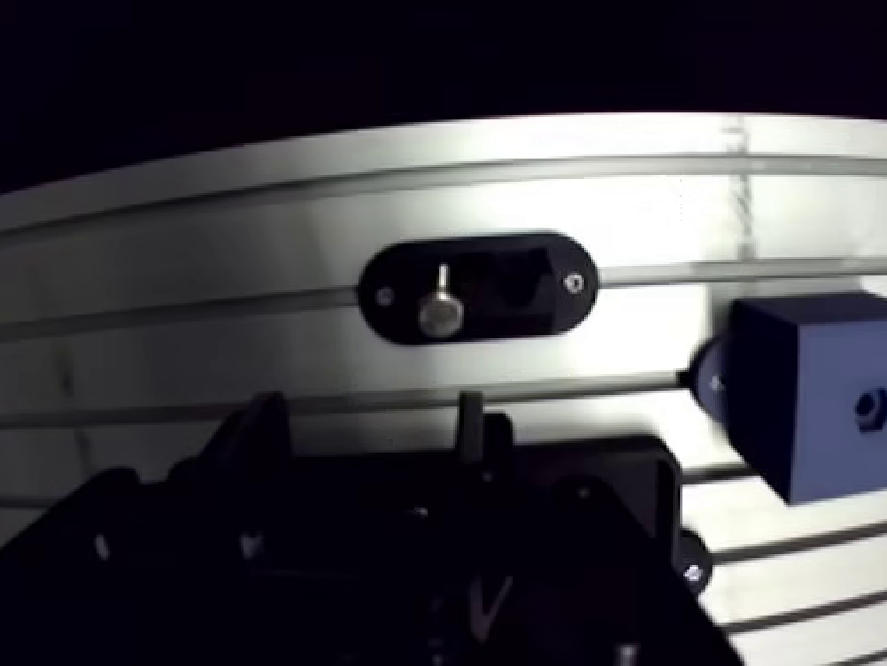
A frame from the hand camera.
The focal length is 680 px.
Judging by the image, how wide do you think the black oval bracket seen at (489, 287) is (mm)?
roughly 44 mm
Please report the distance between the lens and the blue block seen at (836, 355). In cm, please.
About 23.8 cm from the camera.
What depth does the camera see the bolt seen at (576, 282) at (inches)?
About 11.5 in from the camera.
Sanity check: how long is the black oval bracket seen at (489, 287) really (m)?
It's about 0.103 m long.
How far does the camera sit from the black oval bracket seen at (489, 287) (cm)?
28.5 cm.
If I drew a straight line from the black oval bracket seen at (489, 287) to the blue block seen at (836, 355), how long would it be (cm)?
It comes to 14.4 cm.
